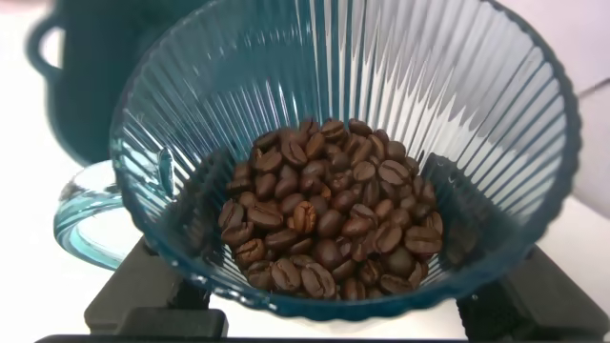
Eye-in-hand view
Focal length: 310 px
**Depth-wise, the point at (x=20, y=63) or the point at (x=48, y=252): which comes first?**
the point at (x=48, y=252)

**So how far away from us is the point at (x=520, y=327) in this picture (centimeters)?**
6.9 cm

**What is the true 3D distance from the point at (x=20, y=63) to the point at (x=520, y=327) (centimeters)?**
41.5 cm

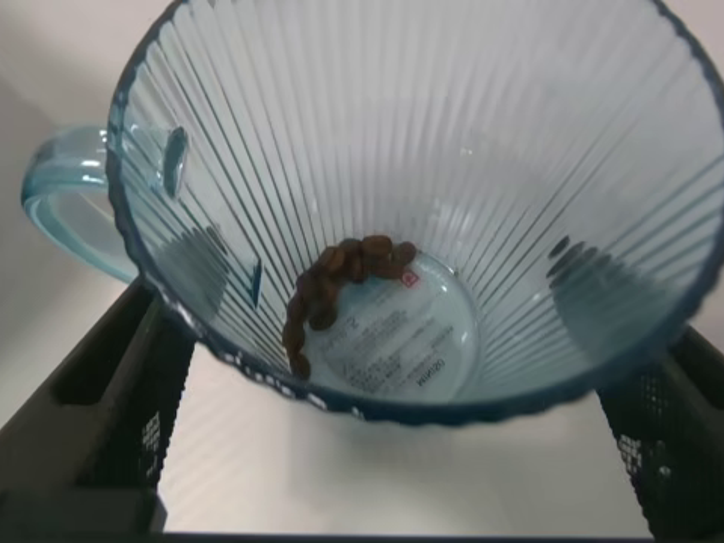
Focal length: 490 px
**Depth-wise, the point at (x=133, y=347) or the point at (x=471, y=237): which comes first?**
the point at (x=133, y=347)

**So how far away from us is the point at (x=121, y=401) in this picture (centimeters)?**
7.8 cm

**What is the true 3D distance from the point at (x=471, y=237) to the point at (x=315, y=248) (centimeters)?**
5.1 cm

